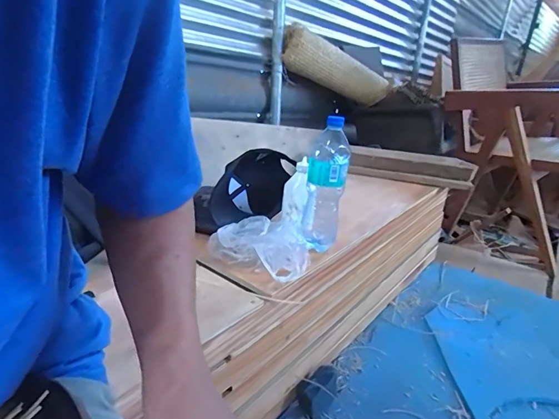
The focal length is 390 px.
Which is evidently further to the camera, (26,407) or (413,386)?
(413,386)

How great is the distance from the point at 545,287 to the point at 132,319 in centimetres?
161.8

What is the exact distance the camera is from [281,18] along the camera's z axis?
1.491 meters

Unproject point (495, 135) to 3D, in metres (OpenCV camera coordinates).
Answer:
(0.889, -0.303, 1.598)

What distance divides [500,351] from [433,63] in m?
2.021

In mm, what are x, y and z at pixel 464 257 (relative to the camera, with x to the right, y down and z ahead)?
(808, 208, 1701)

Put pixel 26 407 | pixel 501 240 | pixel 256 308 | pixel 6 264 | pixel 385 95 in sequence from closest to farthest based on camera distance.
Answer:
1. pixel 6 264
2. pixel 26 407
3. pixel 256 308
4. pixel 385 95
5. pixel 501 240

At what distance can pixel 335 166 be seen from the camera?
73.2 centimetres

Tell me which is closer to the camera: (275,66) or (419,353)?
(419,353)

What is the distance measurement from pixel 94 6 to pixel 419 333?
1081mm

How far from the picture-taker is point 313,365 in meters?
0.855

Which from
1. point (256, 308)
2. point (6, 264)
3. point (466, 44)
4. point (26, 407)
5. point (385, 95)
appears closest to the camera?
point (6, 264)

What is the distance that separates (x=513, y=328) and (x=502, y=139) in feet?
2.636

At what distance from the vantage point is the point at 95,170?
11.75 inches

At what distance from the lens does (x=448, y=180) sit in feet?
4.474

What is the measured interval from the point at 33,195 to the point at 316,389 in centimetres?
74.1

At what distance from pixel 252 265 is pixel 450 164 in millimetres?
960

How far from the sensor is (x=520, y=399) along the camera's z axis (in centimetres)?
86.7

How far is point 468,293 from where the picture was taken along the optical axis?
4.205 ft

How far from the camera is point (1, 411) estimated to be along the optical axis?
0.267m

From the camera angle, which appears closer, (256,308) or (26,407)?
(26,407)

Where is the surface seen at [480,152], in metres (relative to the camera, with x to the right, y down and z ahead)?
(0.882, -0.250, 1.708)

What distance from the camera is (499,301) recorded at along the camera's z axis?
1.259 meters
